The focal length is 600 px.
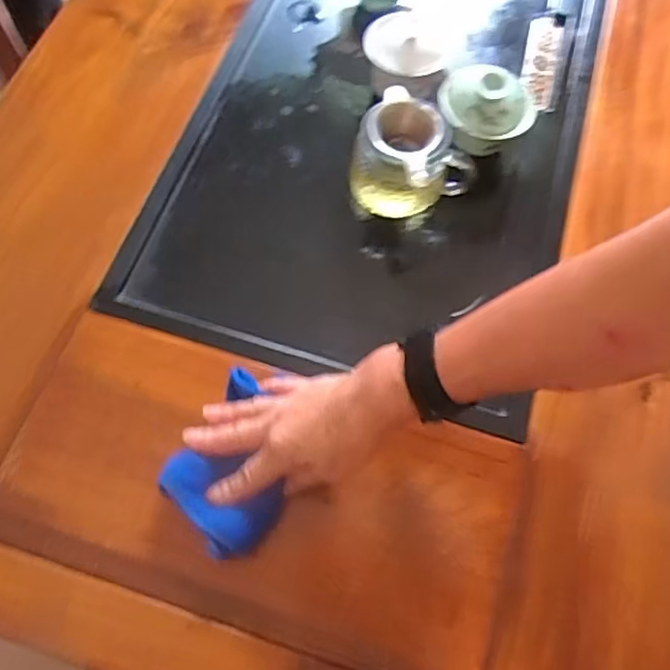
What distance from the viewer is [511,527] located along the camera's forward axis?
0.467m

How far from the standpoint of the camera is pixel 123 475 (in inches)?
18.80

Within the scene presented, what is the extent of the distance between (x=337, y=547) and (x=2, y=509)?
10.16 inches

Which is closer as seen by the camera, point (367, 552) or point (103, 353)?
point (367, 552)

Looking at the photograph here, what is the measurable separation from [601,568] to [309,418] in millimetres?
256

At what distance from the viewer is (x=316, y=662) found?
16.84 inches

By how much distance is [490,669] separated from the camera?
427mm

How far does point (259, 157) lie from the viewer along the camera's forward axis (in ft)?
2.035

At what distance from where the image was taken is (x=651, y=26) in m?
0.701

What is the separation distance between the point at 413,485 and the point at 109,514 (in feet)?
0.779

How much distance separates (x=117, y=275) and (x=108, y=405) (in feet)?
0.400

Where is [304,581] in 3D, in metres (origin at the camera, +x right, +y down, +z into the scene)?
(-0.023, 0.185, 0.450)

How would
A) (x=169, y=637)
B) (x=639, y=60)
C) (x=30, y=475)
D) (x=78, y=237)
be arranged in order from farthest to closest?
1. (x=639, y=60)
2. (x=78, y=237)
3. (x=30, y=475)
4. (x=169, y=637)

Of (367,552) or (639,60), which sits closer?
(367,552)

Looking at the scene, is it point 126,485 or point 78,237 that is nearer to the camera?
point 126,485

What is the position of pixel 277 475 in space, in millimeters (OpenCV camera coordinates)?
(-41, 100, 427)

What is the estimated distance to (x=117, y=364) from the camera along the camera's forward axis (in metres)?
0.515

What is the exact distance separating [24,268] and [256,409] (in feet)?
0.940

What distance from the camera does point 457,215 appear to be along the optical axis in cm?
62.6

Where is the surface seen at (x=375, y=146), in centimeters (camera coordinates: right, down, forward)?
(3.6, -16.8, 53.4)

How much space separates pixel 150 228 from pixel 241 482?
0.874 ft

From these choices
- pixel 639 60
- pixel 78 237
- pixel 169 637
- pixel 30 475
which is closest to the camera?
pixel 169 637

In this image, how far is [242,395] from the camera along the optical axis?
480 millimetres
